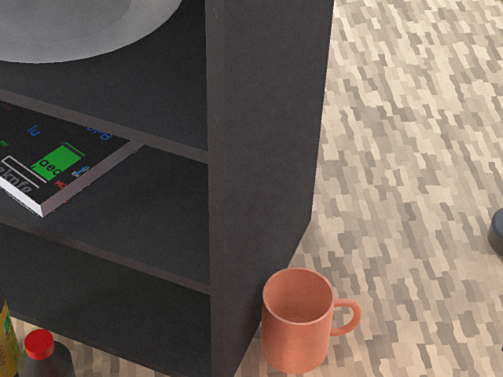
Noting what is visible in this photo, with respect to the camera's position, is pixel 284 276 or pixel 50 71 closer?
pixel 50 71

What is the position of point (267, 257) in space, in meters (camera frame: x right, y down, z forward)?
(0.019, 0.081, 1.043)

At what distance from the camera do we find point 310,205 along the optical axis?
120.7cm

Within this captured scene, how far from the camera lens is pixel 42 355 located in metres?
0.924

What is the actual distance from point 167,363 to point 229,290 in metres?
0.190

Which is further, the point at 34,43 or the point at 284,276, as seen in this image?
the point at 284,276

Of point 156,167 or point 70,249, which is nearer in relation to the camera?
point 156,167

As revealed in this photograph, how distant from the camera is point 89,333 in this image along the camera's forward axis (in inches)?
42.58

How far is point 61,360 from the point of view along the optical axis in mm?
947

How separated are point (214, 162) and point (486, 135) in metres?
0.724

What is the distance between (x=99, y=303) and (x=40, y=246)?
12.9 cm

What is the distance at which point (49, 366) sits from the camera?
93.6cm

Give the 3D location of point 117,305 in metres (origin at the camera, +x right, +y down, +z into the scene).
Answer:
(-0.168, 0.148, 1.111)

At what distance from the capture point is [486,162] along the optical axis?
1.329 meters

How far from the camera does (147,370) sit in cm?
106.5

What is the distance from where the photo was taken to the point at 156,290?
3.706 feet

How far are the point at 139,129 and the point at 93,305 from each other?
399 millimetres
